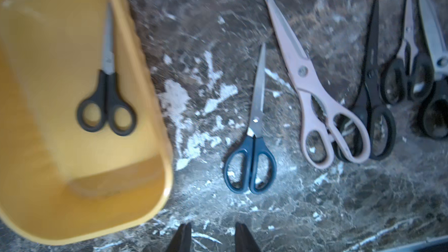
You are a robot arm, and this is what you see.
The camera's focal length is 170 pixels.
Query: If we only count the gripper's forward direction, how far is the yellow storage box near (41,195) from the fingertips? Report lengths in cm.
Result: 7.9
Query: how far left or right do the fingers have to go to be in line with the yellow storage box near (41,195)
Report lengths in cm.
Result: 19.2 left
